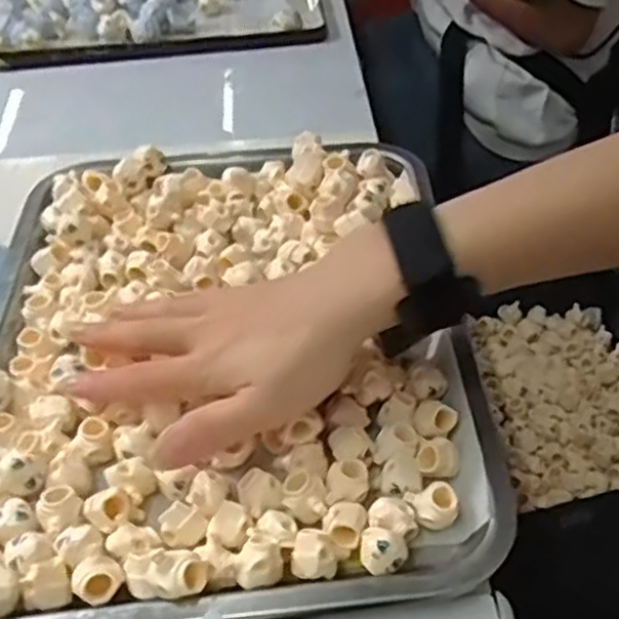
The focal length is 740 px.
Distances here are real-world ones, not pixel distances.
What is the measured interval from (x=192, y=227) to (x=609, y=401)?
0.378 metres

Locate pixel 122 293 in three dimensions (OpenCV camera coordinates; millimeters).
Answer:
(-104, -6, 439)

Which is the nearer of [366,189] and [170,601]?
[170,601]

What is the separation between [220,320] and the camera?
1.154 feet

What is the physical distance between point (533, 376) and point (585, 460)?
0.095m

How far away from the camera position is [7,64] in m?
0.708

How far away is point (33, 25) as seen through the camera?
2.365 ft

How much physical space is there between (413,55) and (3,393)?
79.7cm

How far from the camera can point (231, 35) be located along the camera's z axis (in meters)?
0.724

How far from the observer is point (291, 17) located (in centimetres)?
70.6

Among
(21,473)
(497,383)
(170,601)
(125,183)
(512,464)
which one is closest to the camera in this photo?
(170,601)

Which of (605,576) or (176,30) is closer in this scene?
(605,576)

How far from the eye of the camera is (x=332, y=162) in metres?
0.501

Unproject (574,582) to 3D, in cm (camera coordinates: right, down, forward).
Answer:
(16.6, 17.1, 42.9)

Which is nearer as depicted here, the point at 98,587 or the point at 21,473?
the point at 98,587

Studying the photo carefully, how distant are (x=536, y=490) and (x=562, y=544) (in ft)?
0.401

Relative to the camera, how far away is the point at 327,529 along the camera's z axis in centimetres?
31.1

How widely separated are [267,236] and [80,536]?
0.217 meters

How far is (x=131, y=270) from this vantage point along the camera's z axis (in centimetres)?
45.8

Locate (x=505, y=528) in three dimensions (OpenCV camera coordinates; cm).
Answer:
(8.4, 9.3, 29.8)

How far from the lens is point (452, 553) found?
312 millimetres

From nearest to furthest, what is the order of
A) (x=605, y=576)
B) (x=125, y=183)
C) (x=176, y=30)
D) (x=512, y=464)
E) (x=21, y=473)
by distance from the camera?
(x=21, y=473) → (x=605, y=576) → (x=125, y=183) → (x=512, y=464) → (x=176, y=30)

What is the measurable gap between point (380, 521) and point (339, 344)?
0.258ft
